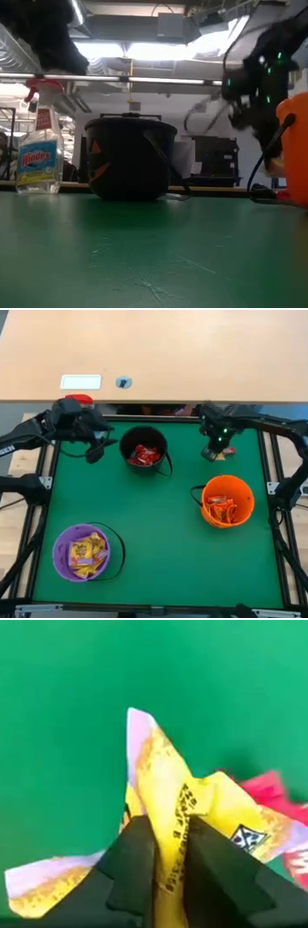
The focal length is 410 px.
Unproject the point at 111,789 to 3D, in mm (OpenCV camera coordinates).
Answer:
(-19, 6, 176)

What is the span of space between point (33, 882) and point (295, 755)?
0.122 metres

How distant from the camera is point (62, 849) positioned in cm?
18.4

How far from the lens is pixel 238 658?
160 mm

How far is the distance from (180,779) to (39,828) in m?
0.103

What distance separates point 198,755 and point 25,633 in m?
0.084

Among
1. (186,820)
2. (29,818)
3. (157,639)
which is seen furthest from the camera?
(29,818)

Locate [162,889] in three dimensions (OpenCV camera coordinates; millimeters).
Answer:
(2, 26, 92)

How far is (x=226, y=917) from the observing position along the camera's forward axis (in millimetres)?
68

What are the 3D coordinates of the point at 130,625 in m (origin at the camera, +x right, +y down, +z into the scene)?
(-0.009, -0.057, 0.155)

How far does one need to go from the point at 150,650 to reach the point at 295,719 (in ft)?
0.213

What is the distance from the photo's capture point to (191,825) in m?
0.099

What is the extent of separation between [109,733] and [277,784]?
73mm

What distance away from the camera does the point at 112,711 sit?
0.165 metres

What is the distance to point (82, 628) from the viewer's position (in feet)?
0.507

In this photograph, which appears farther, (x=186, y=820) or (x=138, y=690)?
(x=138, y=690)

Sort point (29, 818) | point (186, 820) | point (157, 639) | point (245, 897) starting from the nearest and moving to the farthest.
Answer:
1. point (245, 897)
2. point (186, 820)
3. point (157, 639)
4. point (29, 818)

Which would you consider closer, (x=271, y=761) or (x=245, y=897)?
(x=245, y=897)

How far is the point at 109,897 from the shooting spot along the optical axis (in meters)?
0.064

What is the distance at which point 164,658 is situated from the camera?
0.159m

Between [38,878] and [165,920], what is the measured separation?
0.031 metres

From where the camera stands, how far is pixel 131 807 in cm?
10.5

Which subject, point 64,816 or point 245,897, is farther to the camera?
point 64,816
